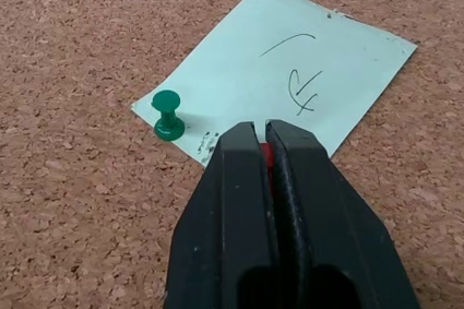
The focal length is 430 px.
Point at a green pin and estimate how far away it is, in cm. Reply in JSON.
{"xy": [165, 114], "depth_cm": 10.4}
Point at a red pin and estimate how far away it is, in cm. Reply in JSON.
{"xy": [265, 152], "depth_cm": 9.0}
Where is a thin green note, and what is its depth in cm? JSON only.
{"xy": [284, 78], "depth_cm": 12.1}
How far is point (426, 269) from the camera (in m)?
0.088
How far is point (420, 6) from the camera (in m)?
0.146
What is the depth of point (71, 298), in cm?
8.4
